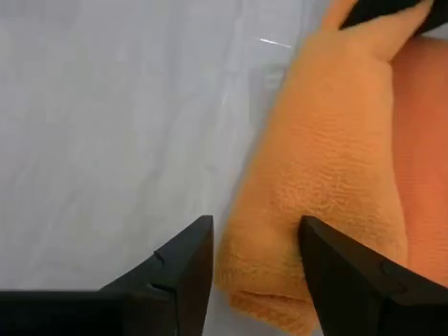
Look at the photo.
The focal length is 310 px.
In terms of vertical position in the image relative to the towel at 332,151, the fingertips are further down.
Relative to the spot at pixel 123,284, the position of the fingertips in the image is higher.
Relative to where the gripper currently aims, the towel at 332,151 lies 1.2 inches to the right and 0.8 inches up.
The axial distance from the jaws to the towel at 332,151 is 0.9 inches.
